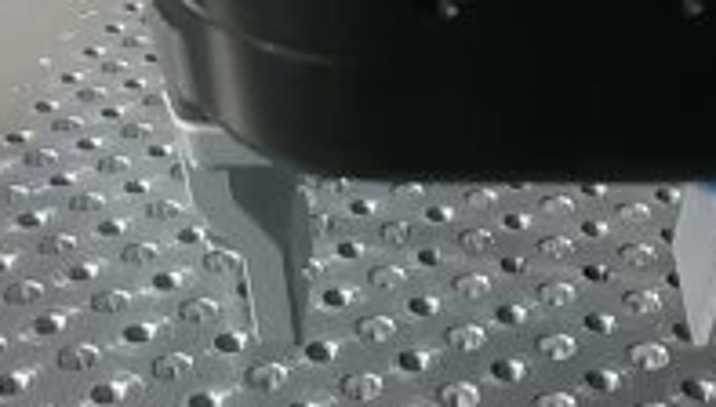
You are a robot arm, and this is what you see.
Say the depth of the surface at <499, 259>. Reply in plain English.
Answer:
Around 267 mm.
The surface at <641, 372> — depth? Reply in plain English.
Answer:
230 mm.
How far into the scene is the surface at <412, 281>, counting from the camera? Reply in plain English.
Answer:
The depth is 258 mm.
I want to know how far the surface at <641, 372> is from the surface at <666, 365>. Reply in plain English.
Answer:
They're about 7 mm apart.
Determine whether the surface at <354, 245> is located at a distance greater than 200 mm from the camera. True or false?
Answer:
true
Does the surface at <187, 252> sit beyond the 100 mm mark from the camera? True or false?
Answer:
true
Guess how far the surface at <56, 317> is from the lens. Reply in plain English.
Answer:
It's 247 mm away.
